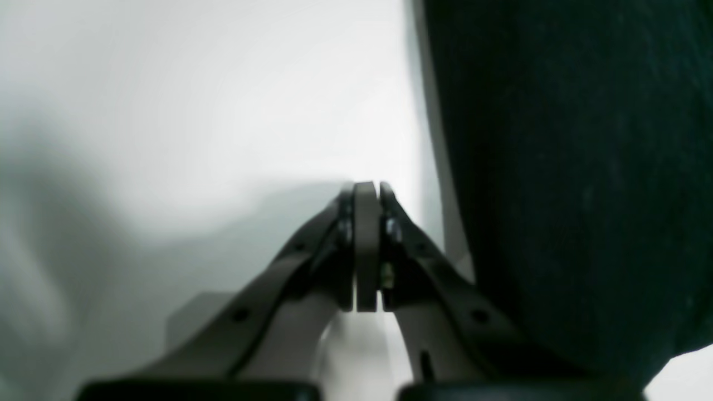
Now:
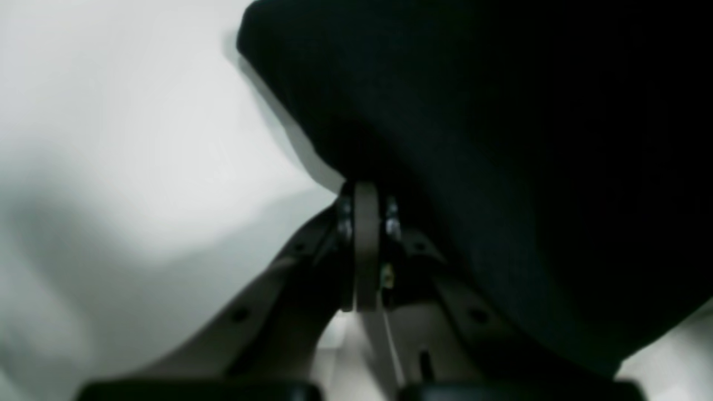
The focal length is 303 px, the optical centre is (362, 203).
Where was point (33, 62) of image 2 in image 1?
out of view
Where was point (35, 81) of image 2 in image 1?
out of view
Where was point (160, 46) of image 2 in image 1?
out of view
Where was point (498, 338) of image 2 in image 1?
on the gripper
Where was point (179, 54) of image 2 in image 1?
out of view
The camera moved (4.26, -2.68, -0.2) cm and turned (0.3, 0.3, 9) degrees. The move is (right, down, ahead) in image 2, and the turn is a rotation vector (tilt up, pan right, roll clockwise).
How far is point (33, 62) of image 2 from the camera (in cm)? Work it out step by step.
Same point in image 1: out of view, so can't triangulate
Depth ≈ 12.7 cm
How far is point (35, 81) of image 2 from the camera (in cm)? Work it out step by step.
Same point in image 1: out of view, so can't triangulate
Depth ≈ 12.6 cm
